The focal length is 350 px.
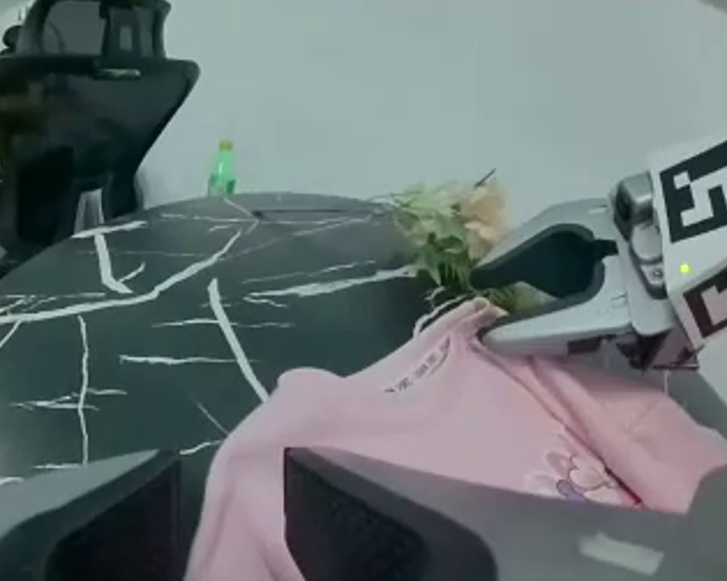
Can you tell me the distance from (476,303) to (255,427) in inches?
8.52

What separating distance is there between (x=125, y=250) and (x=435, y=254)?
280mm

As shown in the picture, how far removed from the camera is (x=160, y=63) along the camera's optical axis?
1.943 feet

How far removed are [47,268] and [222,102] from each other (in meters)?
1.03

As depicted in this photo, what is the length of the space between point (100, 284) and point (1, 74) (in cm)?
57.5

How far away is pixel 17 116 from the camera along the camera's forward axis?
0.40 metres

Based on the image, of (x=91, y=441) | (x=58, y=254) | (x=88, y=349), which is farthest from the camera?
(x=58, y=254)

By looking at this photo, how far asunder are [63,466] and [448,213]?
1.145 feet

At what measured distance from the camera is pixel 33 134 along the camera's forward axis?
0.47 m

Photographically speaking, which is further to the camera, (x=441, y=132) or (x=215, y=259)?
(x=441, y=132)

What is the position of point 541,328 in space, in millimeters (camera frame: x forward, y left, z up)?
(234, -116, -24)

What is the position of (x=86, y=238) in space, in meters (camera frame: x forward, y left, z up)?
(0.237, 0.237, 0.047)

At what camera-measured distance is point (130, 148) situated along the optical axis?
725 mm

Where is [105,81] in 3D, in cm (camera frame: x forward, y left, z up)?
(49.8, 48.0, 43.6)

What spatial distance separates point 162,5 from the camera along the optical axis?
1.714 ft

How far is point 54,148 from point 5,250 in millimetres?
399

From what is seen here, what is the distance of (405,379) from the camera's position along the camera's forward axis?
0.737ft

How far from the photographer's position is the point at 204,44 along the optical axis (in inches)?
36.50

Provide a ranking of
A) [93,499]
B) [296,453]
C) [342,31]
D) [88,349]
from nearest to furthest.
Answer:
[93,499] → [296,453] → [88,349] → [342,31]

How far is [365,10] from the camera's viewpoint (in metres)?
0.76

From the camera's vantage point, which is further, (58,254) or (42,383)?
(58,254)

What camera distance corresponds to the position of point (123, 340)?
0.17 m
